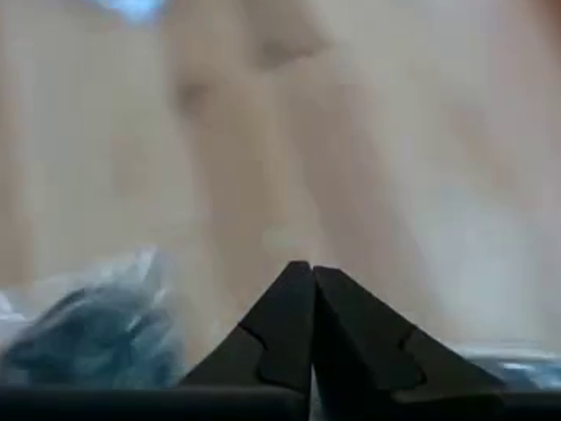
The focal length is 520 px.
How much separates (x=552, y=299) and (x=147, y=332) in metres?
0.163

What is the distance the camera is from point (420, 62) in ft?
0.775

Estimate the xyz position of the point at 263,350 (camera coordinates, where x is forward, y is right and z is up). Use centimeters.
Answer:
(6.8, -0.2, -1.8)

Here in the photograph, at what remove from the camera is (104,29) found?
27.1 centimetres

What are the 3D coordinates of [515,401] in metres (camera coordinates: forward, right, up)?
(0.036, 0.016, -0.013)

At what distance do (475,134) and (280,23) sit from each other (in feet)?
0.354

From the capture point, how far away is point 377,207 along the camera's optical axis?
222 mm

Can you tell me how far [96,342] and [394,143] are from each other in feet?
0.515

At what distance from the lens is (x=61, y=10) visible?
10.99 inches

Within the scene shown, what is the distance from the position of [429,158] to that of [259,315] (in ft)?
0.539

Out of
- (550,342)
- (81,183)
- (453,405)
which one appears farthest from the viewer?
(81,183)

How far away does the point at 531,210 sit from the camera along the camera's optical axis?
21.1 centimetres

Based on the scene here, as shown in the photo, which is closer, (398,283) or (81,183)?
(398,283)

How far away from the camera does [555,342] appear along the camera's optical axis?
7.75 inches

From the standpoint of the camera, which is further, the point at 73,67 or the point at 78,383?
the point at 73,67

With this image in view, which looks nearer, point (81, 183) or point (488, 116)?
point (488, 116)

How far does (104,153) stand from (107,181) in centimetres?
1.5

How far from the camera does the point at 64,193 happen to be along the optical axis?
247mm

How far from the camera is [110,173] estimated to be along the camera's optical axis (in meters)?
0.246

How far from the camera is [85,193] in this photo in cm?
24.5

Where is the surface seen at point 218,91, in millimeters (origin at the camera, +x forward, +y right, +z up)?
(249, -30, 58)

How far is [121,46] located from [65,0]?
0.051 m

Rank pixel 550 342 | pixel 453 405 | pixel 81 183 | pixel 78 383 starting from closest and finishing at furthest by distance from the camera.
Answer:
pixel 453 405, pixel 550 342, pixel 78 383, pixel 81 183
